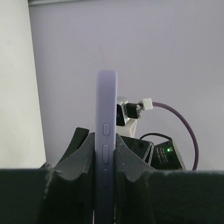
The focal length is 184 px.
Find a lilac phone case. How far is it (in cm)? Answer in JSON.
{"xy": [106, 107], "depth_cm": 9.7}
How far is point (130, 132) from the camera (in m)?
0.283
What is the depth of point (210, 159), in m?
0.837
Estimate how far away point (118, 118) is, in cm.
28.1
